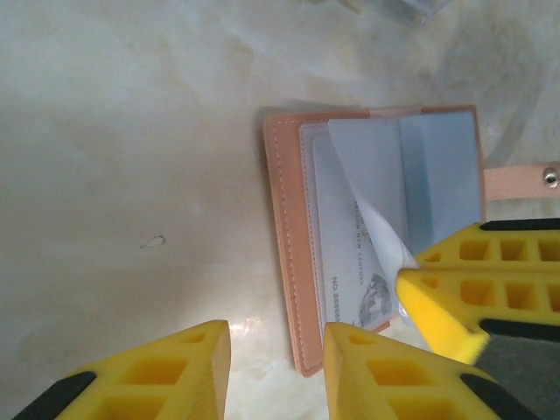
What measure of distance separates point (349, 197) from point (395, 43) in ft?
0.281

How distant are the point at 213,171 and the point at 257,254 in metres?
0.035

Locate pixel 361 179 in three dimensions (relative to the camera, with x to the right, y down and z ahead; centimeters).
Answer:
(3.9, -1.5, 15.2)

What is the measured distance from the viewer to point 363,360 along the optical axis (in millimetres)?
69

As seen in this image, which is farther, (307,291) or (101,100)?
(307,291)

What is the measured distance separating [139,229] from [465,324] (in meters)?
0.105

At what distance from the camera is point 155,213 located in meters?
0.108

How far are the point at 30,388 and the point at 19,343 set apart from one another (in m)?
0.013

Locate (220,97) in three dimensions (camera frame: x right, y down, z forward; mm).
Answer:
(-19, -40, 119)

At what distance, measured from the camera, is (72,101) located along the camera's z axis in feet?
0.310

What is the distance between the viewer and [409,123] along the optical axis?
0.169 m

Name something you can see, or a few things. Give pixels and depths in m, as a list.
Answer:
- card holder [282, 262]: 0.136 m
- credit card [339, 249]: 0.149 m

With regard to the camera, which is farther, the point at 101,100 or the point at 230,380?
the point at 230,380

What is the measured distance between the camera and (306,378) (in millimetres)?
145

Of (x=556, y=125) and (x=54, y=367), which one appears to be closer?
(x=54, y=367)

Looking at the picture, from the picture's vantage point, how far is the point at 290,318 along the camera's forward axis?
5.48 inches

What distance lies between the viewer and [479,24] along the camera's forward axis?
217 mm

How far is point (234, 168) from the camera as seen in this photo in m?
0.123
